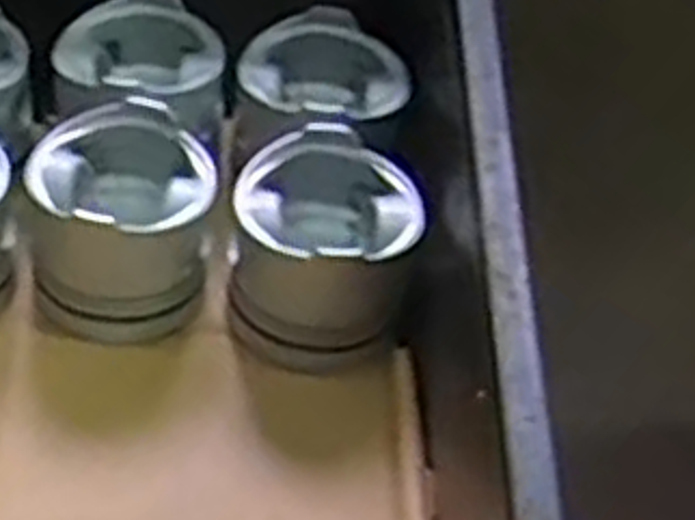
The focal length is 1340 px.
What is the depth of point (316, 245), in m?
0.724
